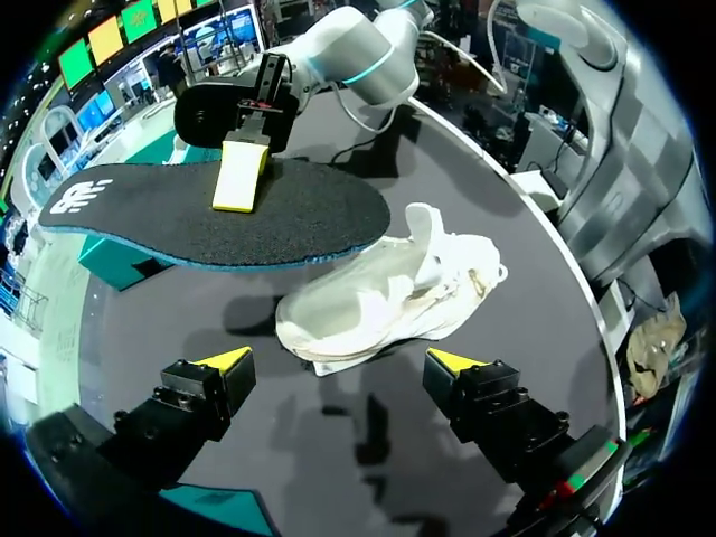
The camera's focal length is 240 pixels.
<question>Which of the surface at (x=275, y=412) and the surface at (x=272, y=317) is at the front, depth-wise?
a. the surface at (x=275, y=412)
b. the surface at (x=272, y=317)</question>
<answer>a</answer>
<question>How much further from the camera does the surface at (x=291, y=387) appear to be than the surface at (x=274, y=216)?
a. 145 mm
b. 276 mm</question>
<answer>a</answer>
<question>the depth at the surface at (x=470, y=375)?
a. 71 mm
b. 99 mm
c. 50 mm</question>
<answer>a</answer>
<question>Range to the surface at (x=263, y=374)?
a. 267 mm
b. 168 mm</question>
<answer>a</answer>
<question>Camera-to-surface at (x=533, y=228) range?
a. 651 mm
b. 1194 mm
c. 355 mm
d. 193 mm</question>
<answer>c</answer>
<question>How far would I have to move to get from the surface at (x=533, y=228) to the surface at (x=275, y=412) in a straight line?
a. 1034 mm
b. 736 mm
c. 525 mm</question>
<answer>c</answer>
